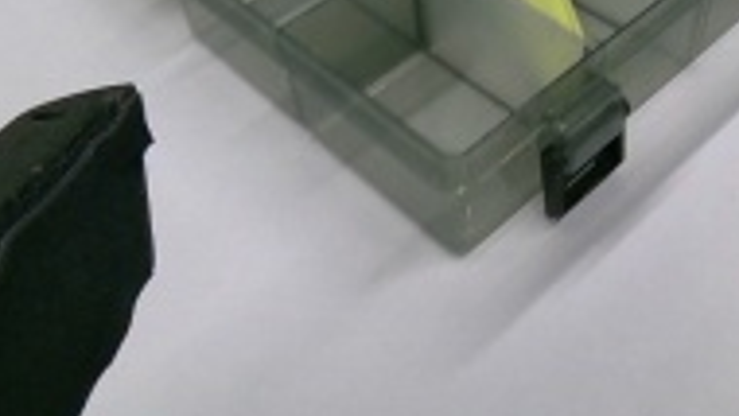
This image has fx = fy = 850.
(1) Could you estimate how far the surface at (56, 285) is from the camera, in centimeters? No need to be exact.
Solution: 8 cm
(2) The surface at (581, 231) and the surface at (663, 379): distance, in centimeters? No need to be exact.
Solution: 4 cm
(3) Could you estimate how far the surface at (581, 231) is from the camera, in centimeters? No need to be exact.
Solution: 21 cm
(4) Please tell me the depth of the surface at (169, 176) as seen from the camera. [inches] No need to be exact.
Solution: 10 in
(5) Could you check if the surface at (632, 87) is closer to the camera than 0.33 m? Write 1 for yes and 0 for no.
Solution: 1
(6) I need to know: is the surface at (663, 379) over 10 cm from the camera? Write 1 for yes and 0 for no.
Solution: 1
